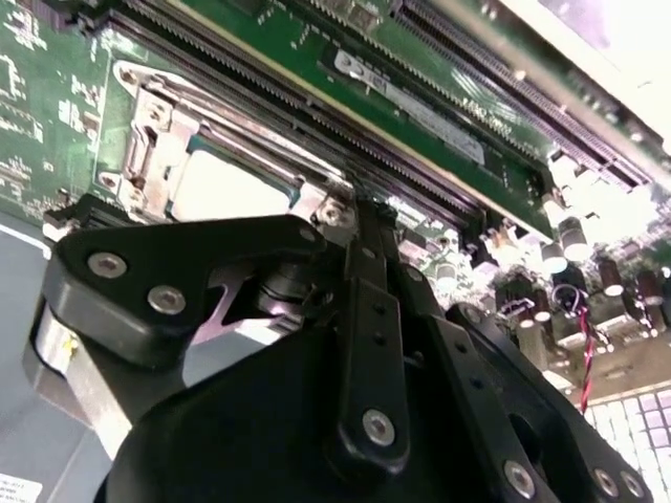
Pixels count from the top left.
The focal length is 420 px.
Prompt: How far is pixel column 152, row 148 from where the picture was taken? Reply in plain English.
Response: Looking through the camera, pixel column 152, row 148 is about 14.8cm away.

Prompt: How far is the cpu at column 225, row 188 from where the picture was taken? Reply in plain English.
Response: Looking through the camera, the cpu at column 225, row 188 is about 15.3cm away.

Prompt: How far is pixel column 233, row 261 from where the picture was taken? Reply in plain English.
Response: Looking through the camera, pixel column 233, row 261 is about 9.1cm away.

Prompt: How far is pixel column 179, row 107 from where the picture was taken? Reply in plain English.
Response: Looking through the camera, pixel column 179, row 107 is about 13.4cm away.

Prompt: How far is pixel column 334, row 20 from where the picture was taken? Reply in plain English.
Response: Looking through the camera, pixel column 334, row 20 is about 10.9cm away.

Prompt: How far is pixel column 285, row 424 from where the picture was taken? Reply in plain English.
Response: Looking through the camera, pixel column 285, row 424 is about 6.4cm away.

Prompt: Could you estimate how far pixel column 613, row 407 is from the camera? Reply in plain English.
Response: Looking through the camera, pixel column 613, row 407 is about 16.1cm away.

